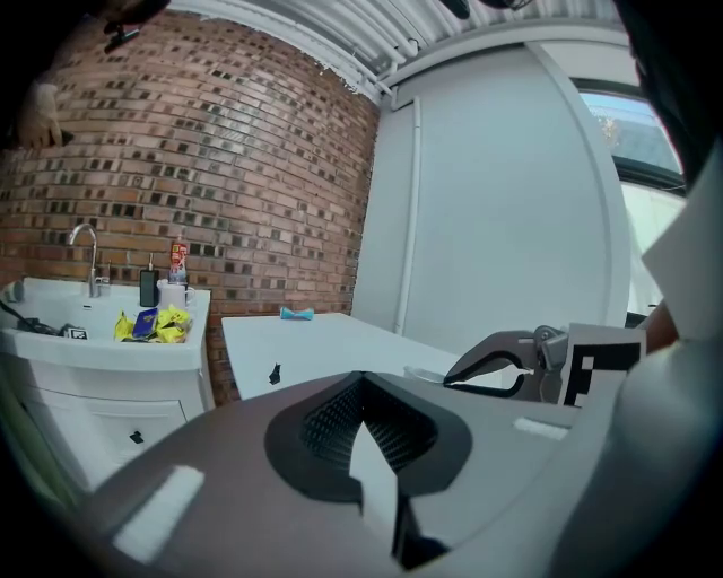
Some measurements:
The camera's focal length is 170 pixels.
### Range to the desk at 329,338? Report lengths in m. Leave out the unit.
0.560

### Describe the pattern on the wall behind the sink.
It has rows of reddish-brown bricks with scattered darker ones and pale mortar lines.

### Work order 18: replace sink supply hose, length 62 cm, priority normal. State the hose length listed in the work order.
62 cm

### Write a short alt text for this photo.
A fisheye view past a gripper shows a white table, a sink with items on it and a brick wall.

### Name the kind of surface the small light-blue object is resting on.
A plain white tabletop

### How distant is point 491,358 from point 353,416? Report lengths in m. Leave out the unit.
0.162

